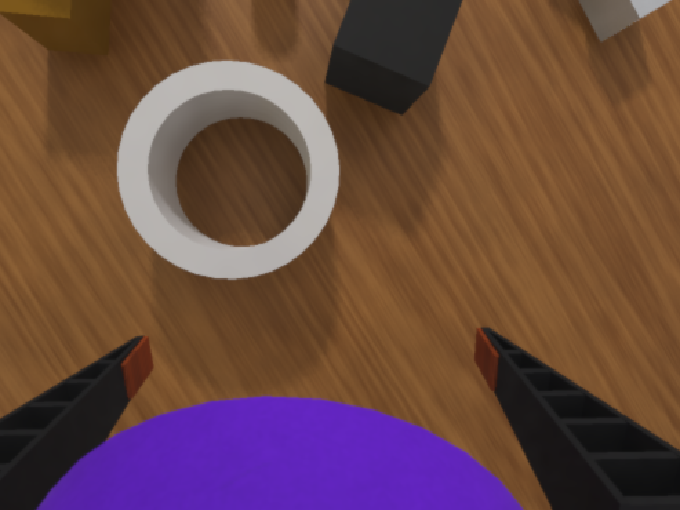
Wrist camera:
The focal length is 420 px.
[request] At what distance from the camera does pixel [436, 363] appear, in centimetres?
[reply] 26.2 cm
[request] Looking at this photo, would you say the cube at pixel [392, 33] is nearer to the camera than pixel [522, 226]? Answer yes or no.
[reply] Yes
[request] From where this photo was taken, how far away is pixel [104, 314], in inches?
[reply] 9.3 in
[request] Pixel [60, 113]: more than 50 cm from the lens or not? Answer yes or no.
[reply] No
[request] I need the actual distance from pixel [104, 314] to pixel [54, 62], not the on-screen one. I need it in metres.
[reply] 0.145 m
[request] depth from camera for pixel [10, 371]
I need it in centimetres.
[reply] 23.3 cm
